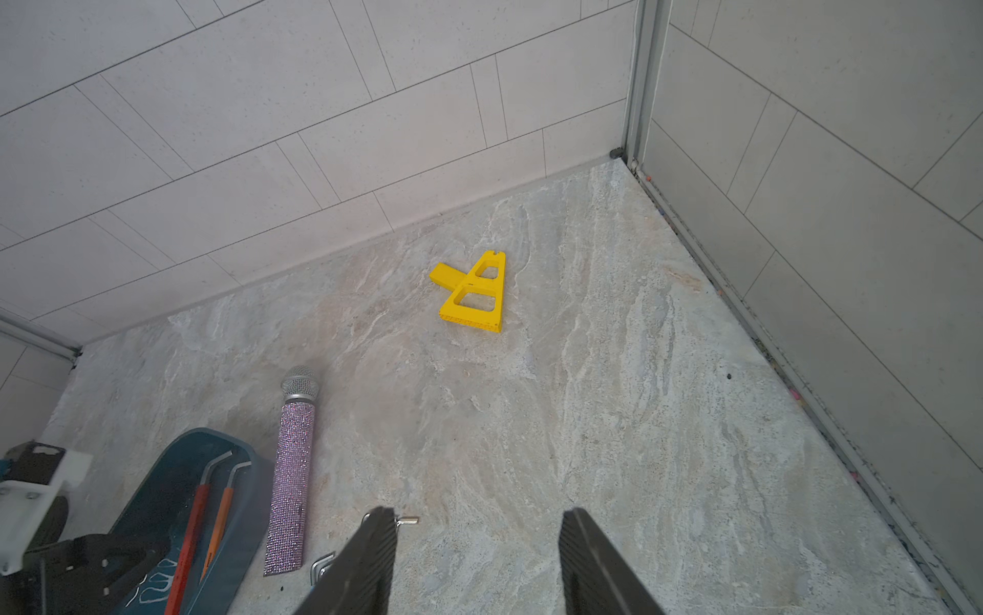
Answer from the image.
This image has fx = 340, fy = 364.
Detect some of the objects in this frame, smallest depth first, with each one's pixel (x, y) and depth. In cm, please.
1. purple glittery microphone: [284, 552]; 38.6 cm
2. orange handled tool: [193, 530]; 44.1 cm
3. blue plastic bin: [162, 504]; 45.1 cm
4. yellow plastic stand: [460, 284]; 52.7 cm

